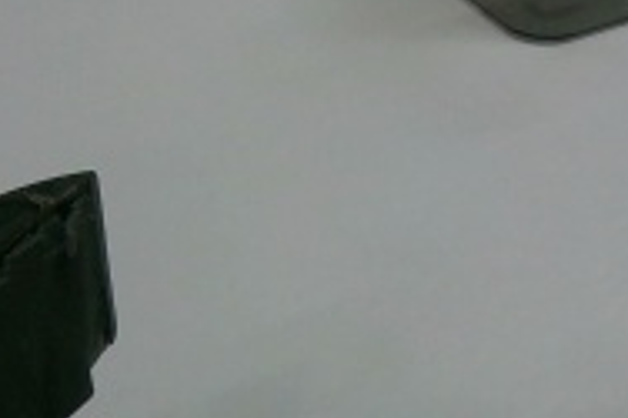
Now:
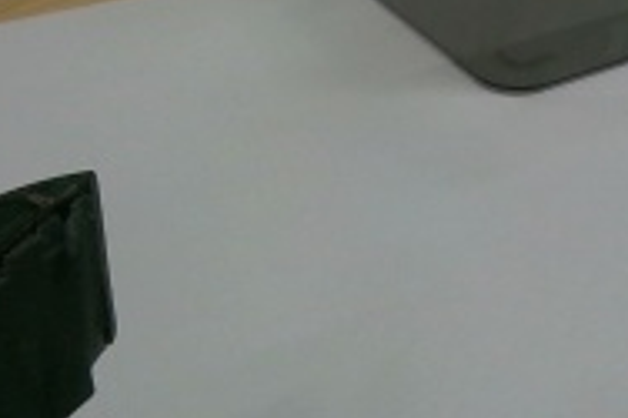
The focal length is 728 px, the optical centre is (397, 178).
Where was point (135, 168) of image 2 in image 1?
[161, 117]
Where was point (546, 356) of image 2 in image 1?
[577, 303]
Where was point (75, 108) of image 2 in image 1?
[98, 58]
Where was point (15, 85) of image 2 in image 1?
[37, 34]
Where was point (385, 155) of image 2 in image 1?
[412, 106]
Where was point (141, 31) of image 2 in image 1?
out of view
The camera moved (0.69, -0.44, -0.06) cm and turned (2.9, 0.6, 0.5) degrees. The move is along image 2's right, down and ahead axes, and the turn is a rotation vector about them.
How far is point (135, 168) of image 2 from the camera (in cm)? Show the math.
Match in image 1: (161, 117)
Lens distortion: small
Corrected for the turn = (161, 117) rotated by (-2.9, -0.6, -0.5) degrees = (153, 156)
Parallax in x = 153 − 135 = 18 px
Pixels from centre = 153 − 397 = -244 px
Depth = (focal length × move right − pixels from centre × move ahead) ÷ parallax = (728 × 0.69 − (-244) × (-0.06)) ÷ 18 = (502.32 − 14.64) ÷ 18 = 487.68 ÷ 18 = 27.1 cm
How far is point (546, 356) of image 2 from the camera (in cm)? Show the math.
Match in image 1: (577, 303)
Lens distortion: small
Corrected for the turn = (577, 303) rotated by (-2.9, -0.6, -0.5) degrees = (572, 339)
Parallax in x = 572 − 546 = 26 px
Pixels from centre = 572 − 397 = 175 px
Depth = (focal length × move right − pixels from centre × move ahead) ÷ parallax = (728 × 0.69 − 175 × (-0.06)) ÷ 26 = (502.32 − (-10.5)) ÷ 26 = 512.82 ÷ 26 = 19.7 cm
